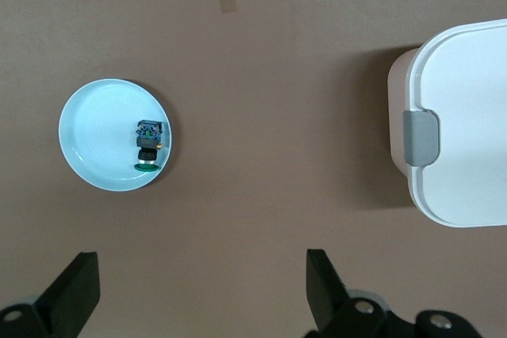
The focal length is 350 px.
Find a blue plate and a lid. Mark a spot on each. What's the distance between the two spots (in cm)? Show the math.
Blue plate: pixel (102, 115), depth ≈ 57.0 cm
Lid: pixel (461, 74), depth ≈ 37.9 cm
Gap across the image ≈ 46.0 cm
Depth gap = 57.0 - 37.9 = 19.1 cm
Straight-line distance = √(gap across the image² + depth gap²) = √(46.0² + 19.1²) = 49.8 cm
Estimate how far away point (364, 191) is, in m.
0.567
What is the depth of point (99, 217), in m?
0.604
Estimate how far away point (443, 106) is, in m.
0.386
